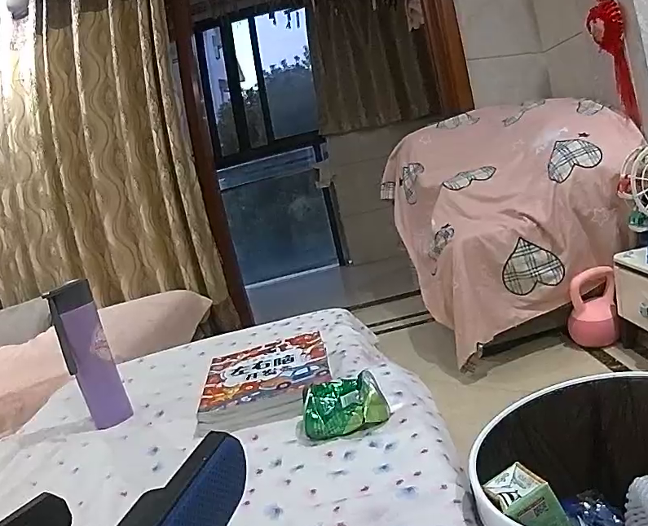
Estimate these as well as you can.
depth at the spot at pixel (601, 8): 5ft
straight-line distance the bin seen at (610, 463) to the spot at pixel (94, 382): 2ft
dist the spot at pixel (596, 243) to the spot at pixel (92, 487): 5ft
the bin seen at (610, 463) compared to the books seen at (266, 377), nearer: the bin
